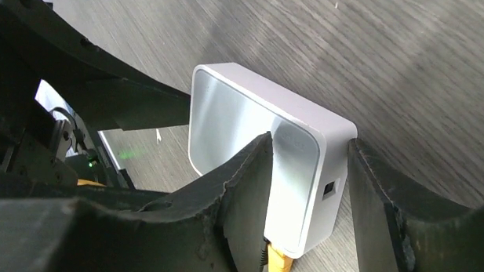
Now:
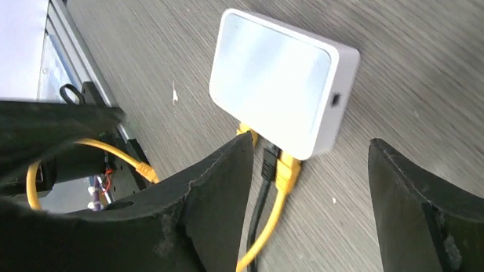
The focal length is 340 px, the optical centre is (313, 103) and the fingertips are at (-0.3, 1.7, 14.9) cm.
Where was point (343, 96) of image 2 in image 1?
[338, 182]
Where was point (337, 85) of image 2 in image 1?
[328, 174]
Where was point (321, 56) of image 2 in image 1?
[305, 139]
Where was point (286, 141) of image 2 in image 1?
[277, 233]
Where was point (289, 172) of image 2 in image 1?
[281, 262]
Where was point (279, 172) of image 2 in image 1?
[270, 258]
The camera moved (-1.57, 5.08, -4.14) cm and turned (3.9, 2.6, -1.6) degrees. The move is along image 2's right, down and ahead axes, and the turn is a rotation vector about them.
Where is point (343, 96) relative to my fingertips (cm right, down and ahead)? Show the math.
Match in image 1: (338, 182)
Lens distortion: small
Without the rotation = (338, 182) rotated by (-3.9, -2.6, 1.6) degrees = (320, 207)
Disparity in y = 207 - 96 = 111 px
Pixels from centre = 207 - 103 = 104 px
Depth = (focal length × move down - pixels from centre × move ahead) / disparity = (340 × 5.08 - 104 × (-4.14)) / 111 = (1727.2 - (-430.56)) / 111 = 2157.76 / 111 = 19.4 cm
Right of the camera = (x - centre x) × depth / focal length = (343 - 313) × 19.4 / 340 = 1.7 cm
Down from the camera = (y - centre y) × depth / focal length = (96 - 103) × 19.4 / 340 = -0.4 cm
From the fingertips = (right, down, depth) - fingertips = (1.7, -0.4, 19.4) - (-0.3, 1.7, 14.9) = (2.0, -2.1, 4.5) cm
Would the fingertips close on that exact spot? no
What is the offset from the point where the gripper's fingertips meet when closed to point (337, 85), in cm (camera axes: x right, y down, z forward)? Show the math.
Match in image 1: (328, 174)
Lens distortion: small
Without the rotation = (328, 174) rotated by (-3.9, -2.6, 1.6) degrees = (310, 199)
Disparity in y = 199 - 85 = 114 px
Pixels from centre = 199 - 103 = 96 px
Depth = (focal length × move down - pixels from centre × move ahead) / disparity = (340 × 5.08 - 96 × (-4.14)) / 114 = (1727.2 - (-397.44)) / 114 = 2124.64 / 114 = 18.6 cm
Right of the camera = (x - centre x) × depth / focal length = (337 - 313) × 18.6 / 340 = 1.3 cm
Down from the camera = (y - centre y) × depth / focal length = (85 - 103) × 18.6 / 340 = -1.0 cm
From the fingertips = (right, down, depth) - fingertips = (1.3, -1.0, 18.6) - (-0.3, 1.7, 14.9) = (1.6, -2.7, 3.7) cm
Would the fingertips close on that exact spot? no
